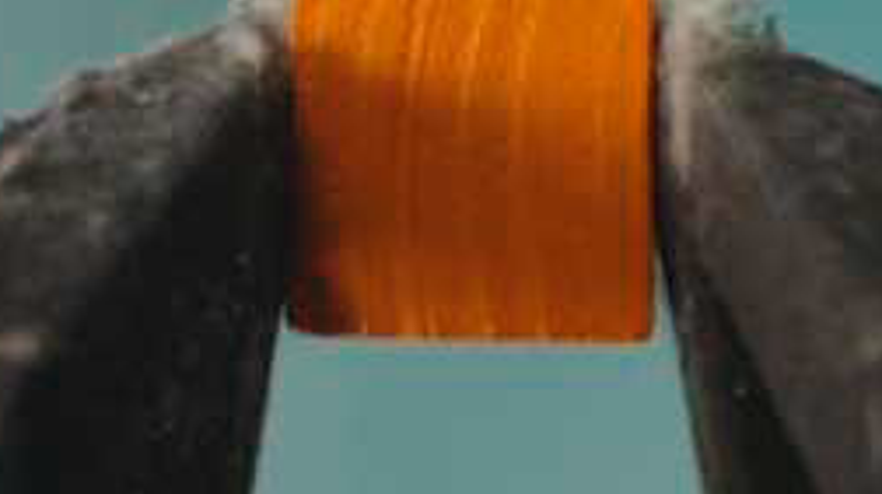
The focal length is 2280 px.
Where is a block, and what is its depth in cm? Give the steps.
Position in the image: (470, 159)
Endpoints: (299, 159), (656, 159)
Span in the image = 656 − 299 = 357 px
Actual span ≈ 2.2 cm
Distance from the camera = focal length × actual span / span in the image = 2280 × 2.2 / 357 = 14.1 cm
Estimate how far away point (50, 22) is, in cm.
29.8
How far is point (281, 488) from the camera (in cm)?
28.4
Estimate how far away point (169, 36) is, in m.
0.297
